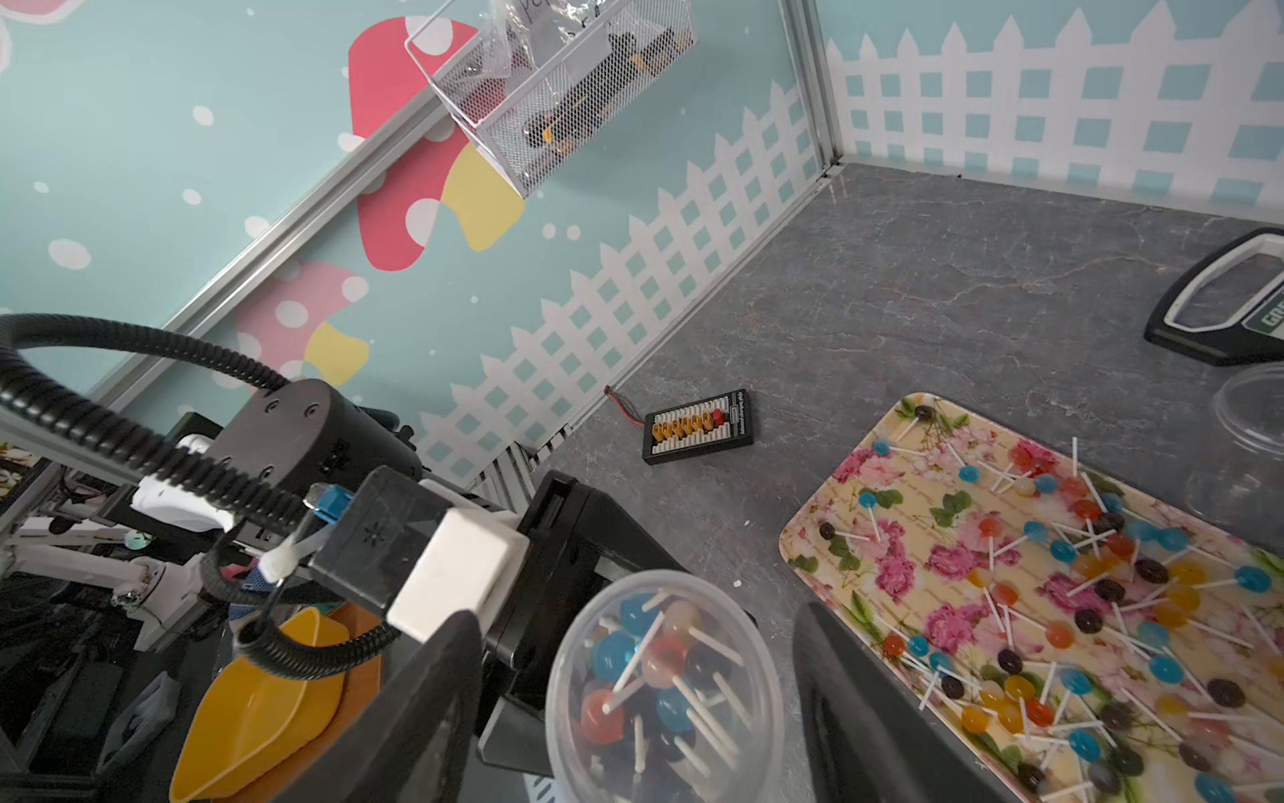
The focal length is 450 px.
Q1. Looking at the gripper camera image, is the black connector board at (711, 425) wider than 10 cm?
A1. No

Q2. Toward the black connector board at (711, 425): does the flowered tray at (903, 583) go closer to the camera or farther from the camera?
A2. farther

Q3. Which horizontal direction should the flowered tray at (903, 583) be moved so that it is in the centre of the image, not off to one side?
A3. left

